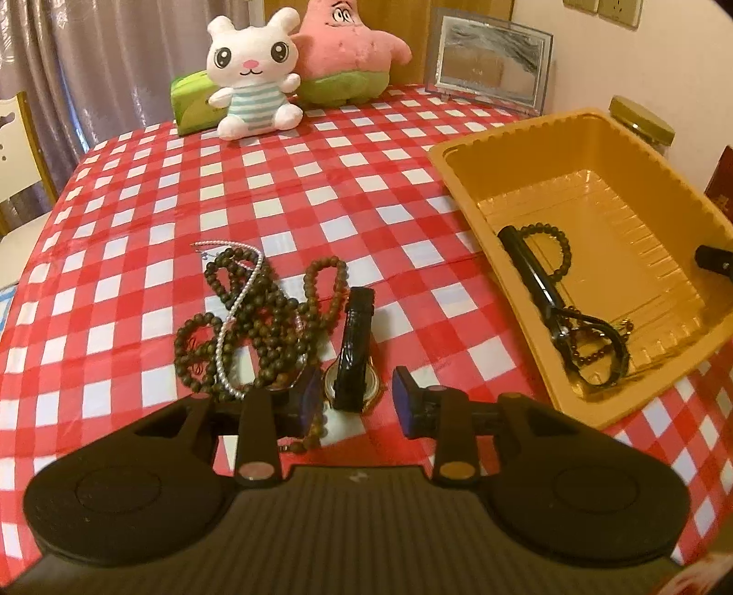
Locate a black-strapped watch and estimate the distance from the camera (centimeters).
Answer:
(355, 330), 18.9 centimeters

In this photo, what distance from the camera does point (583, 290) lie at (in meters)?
0.230

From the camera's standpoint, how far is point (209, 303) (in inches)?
9.20

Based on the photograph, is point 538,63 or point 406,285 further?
point 538,63

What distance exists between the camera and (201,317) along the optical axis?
0.715 feet

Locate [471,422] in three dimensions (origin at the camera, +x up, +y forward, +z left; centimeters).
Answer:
(-3.4, 7.9, -2.9)

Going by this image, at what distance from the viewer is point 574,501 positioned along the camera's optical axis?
4.4 cm

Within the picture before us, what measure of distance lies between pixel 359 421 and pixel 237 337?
97 mm

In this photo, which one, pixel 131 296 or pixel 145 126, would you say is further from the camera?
pixel 145 126

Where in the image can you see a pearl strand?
(247, 288)

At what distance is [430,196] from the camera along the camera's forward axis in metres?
0.323

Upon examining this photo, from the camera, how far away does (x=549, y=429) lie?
73 mm

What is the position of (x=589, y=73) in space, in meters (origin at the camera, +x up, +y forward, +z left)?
(0.368, 0.389, -0.394)

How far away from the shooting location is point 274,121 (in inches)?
15.49

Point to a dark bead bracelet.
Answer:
(557, 247)

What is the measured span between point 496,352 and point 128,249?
322 mm

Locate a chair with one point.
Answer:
(19, 151)

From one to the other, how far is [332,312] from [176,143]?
37.9 centimetres

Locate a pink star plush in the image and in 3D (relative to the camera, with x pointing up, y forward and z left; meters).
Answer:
(348,51), at (0.329, 0.388, 0.012)

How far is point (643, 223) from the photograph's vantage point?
23.7 cm

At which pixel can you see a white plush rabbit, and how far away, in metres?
(252, 78), 0.348 metres

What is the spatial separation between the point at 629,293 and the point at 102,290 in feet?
1.455

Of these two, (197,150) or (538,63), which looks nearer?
(197,150)
